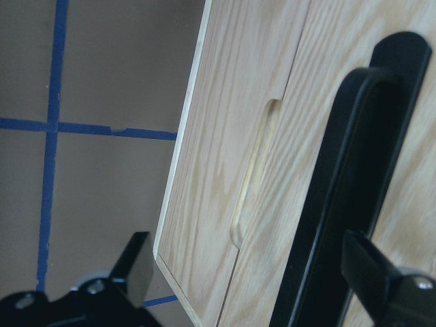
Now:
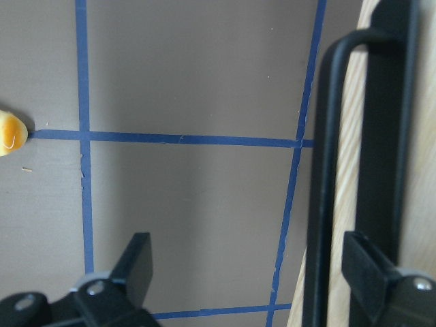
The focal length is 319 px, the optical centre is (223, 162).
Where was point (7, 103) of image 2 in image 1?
out of view
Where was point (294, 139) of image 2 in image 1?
[45, 122]
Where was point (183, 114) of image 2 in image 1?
out of view
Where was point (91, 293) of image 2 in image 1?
on the gripper
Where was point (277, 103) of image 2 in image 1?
[13, 73]
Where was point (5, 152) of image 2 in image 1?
out of view
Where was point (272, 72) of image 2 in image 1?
[0, 30]
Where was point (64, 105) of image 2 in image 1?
out of view
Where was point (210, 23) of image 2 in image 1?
out of view
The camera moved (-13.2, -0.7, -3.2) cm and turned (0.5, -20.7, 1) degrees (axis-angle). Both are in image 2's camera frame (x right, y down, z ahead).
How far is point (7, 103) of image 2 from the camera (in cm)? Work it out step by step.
In image 1: out of view, so can't triangulate
Depth ~ 29.9 cm
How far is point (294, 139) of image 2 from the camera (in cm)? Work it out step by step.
In image 1: (45, 122)
Lens distortion: small
Corrected for the turn = (45, 122) rotated by (-0.5, 20.7, -1) degrees = (175, 131)
Disparity in x = 175 - 294 = -119 px
Pixels from centre = 175 - 223 = -48 px
Depth = (focal length * move right - pixels from centre * move ahead) / disparity = (319 * (-13.2) - (-48) * (-3.2)) / (-119) = (-4210.8 - 153.6) / (-119) = -4364.4 / (-119) = 36.7 cm
